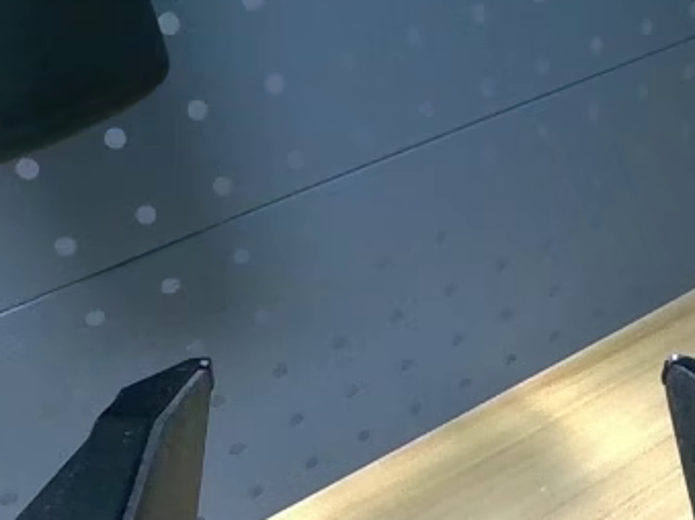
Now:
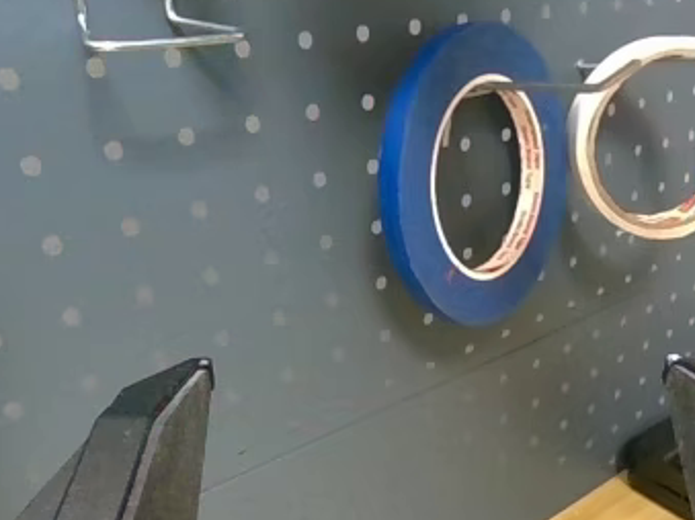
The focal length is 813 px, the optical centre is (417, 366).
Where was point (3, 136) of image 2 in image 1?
out of view
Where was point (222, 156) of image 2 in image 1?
out of view
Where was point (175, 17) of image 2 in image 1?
out of view
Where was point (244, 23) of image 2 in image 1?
out of view
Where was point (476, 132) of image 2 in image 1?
out of view
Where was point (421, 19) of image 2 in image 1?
out of view
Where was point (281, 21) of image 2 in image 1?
out of view
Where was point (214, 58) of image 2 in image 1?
out of view
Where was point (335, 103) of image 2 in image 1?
out of view
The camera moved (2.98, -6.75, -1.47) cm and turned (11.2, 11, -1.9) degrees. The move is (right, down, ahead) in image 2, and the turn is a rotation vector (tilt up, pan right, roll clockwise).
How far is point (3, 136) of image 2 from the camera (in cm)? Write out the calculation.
In image 1: out of view, so can't triangulate
Depth ≈ 21.7 cm
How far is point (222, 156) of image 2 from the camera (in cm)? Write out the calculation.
In image 1: out of view, so can't triangulate
Depth ≈ 26.1 cm
